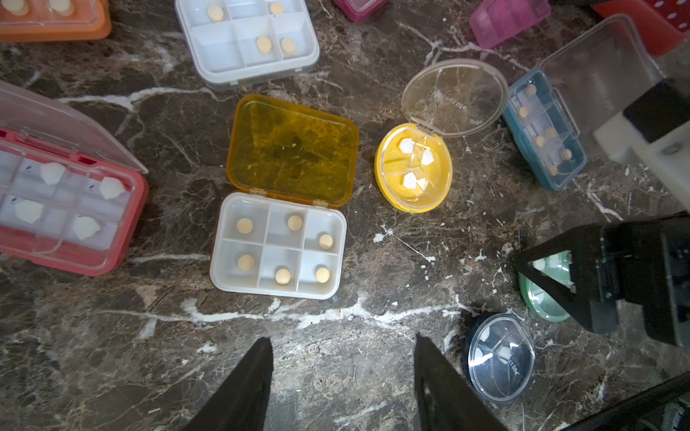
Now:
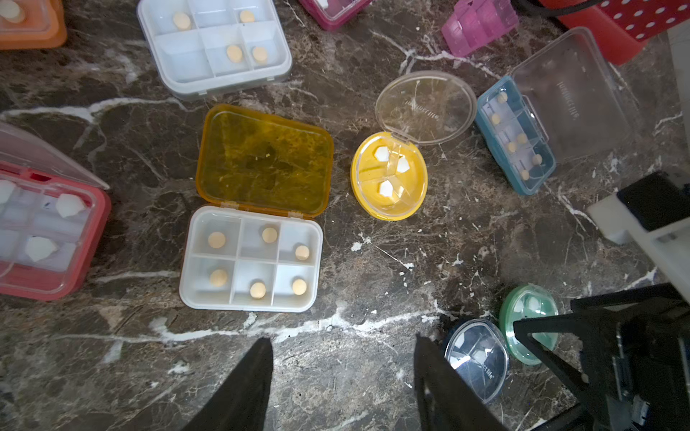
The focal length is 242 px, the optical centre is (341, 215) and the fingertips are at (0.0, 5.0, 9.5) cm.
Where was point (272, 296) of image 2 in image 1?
[297, 283]
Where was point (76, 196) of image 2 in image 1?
[117, 179]
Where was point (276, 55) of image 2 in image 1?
[304, 46]
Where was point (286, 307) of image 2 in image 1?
[310, 293]
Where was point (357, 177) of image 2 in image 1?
[382, 168]
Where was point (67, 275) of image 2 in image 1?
[109, 253]
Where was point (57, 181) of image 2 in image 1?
[101, 164]
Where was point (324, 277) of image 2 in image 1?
[346, 266]
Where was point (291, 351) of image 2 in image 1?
[313, 337]
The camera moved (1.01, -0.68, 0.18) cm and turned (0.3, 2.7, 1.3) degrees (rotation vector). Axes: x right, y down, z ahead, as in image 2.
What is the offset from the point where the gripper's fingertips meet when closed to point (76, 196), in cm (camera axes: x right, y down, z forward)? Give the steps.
In image 1: (117, 179)
Lens distortion: small
Corrected for the turn = (117, 179) rotated by (-0.3, -2.7, -1.3) degrees = (94, 184)
Disparity in x = 94 - 76 = 18 px
Pixels from centre = 94 - 341 = -247 px
Depth = (focal length * move right - pixels from centre * move ahead) / disparity = (242 * 1.01 - (-247) * 0.18) / 18 = (244.42 - (-44.46)) / 18 = 288.88 / 18 = 16.0 cm
Right of the camera = (x - centre x) * depth / focal length = (76 - 341) * 16.0 / 242 = -17.5 cm
Down from the camera = (y - centre y) * depth / focal length = (196 - 215) * 16.0 / 242 = -1.3 cm
From the fingertips = (right, down, depth) - fingertips = (-17.5, -1.3, 16.0) - (0.0, 5.0, 9.5) = (-17.5, -6.3, 6.5) cm
Would the fingertips close on that exact spot? no
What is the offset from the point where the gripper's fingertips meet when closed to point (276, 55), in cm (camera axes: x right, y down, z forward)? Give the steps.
In image 1: (304, 46)
Lens distortion: small
Corrected for the turn = (304, 46) rotated by (-0.3, -2.7, -1.3) degrees = (289, 47)
Disparity in x = 289 - 276 = 13 px
Pixels from centre = 289 - 341 = -52 px
Depth = (focal length * move right - pixels from centre * move ahead) / disparity = (242 * 1.01 - (-52) * 0.18) / 13 = (244.42 - (-9.36)) / 13 = 253.78 / 13 = 19.5 cm
Right of the camera: about -5.3 cm
Down from the camera: about -12.1 cm
From the fingertips = (right, down, depth) - fingertips = (-5.3, -12.1, 19.5) - (0.0, 5.0, 9.5) = (-5.3, -17.1, 10.0) cm
Would the fingertips close on that exact spot? no
